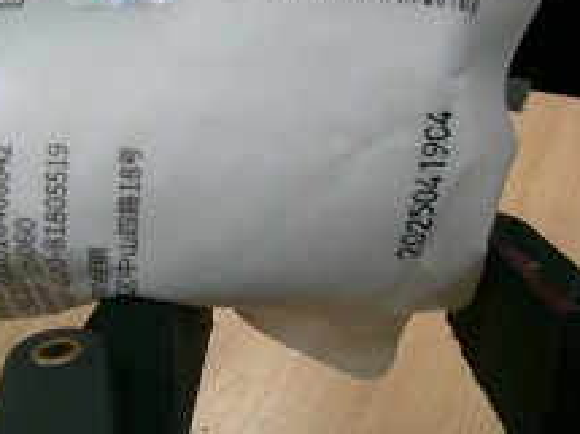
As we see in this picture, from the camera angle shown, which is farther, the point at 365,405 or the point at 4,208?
the point at 365,405

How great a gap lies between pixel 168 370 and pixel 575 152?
30.7cm

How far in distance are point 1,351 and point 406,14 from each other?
0.682 ft

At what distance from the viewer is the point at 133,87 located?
0.062 m

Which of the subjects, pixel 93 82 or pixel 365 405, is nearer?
pixel 93 82

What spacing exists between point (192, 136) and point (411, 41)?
2.8cm

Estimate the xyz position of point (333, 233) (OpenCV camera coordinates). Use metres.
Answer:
(0.005, 0.002, 0.070)

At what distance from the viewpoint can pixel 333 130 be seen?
67 millimetres

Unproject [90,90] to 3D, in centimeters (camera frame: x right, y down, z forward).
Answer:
(-2.1, -1.3, 6.1)

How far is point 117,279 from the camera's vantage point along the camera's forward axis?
6.7 cm

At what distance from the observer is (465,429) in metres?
0.188

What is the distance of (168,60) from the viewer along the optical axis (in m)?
0.063

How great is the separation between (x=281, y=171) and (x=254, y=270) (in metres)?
0.013

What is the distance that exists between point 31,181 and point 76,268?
0.037 feet

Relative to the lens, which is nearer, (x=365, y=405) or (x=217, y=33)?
(x=217, y=33)

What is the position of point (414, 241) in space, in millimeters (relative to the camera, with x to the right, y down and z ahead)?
(15, 3, 74)

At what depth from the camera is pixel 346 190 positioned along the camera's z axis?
69 millimetres

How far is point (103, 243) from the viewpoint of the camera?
0.065 m

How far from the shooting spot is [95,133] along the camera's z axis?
2.41 inches

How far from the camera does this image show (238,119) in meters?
0.064
